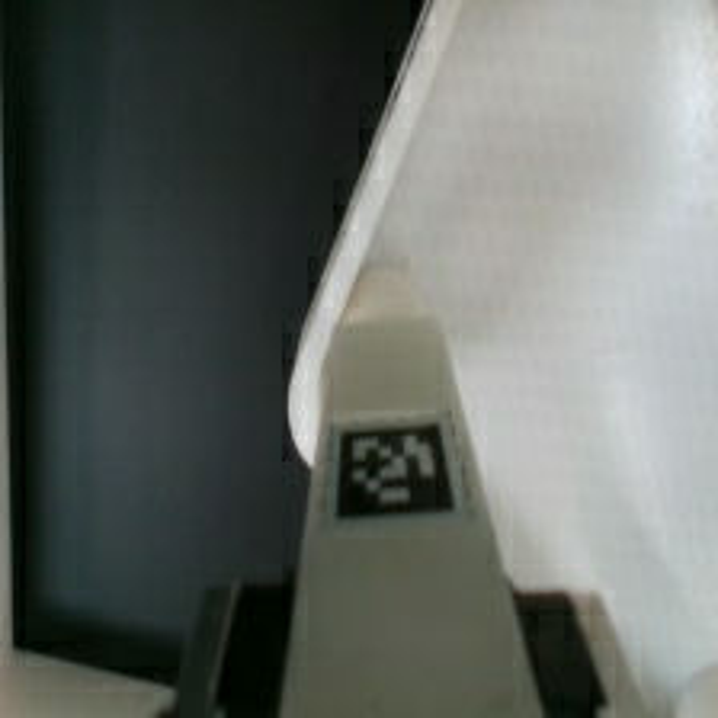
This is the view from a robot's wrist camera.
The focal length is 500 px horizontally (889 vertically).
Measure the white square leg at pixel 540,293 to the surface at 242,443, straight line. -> Around 11.2cm.
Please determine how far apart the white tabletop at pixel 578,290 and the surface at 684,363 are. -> Best guess: 4.3cm.
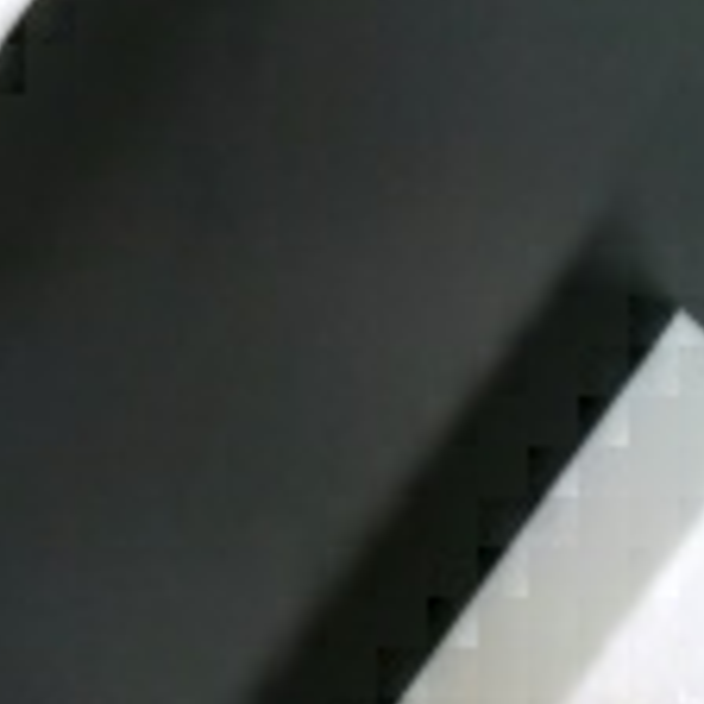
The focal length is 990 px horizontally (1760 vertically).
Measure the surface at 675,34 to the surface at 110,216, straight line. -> Around 9.6cm.
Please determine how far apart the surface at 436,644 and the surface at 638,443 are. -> Best guess: 4.0cm.
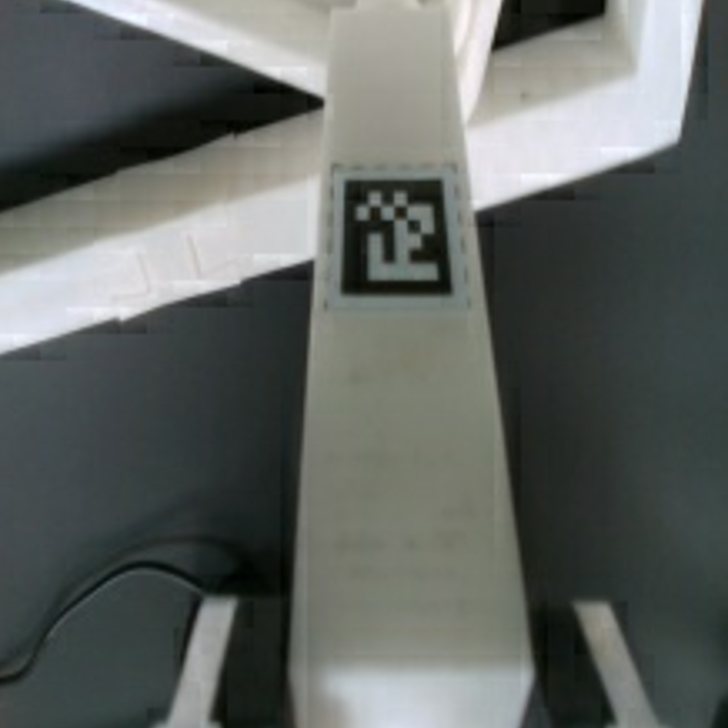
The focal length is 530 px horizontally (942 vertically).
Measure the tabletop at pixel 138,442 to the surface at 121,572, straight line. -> Around 6.5cm.
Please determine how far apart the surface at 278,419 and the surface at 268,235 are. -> Best guess: 9.4cm.
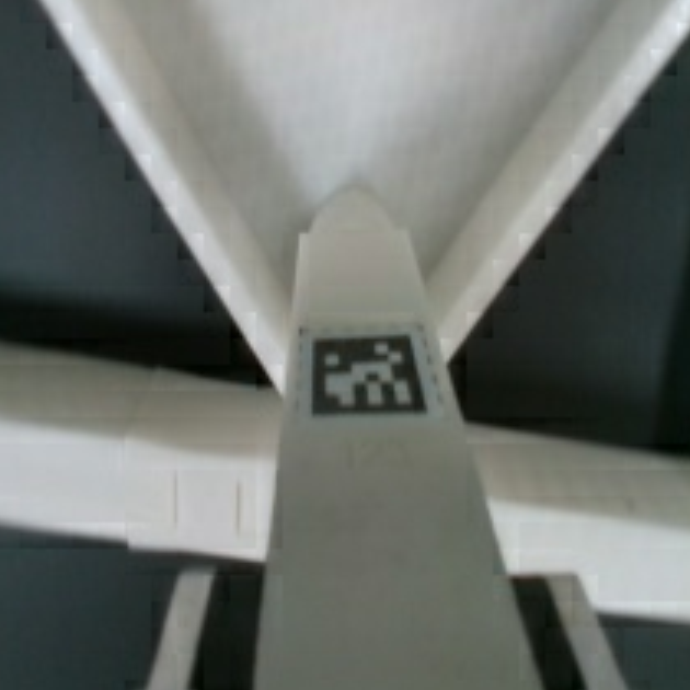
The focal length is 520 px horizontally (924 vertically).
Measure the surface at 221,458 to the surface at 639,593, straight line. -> Around 14.0cm.
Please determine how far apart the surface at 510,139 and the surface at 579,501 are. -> Best guess: 7.1cm.
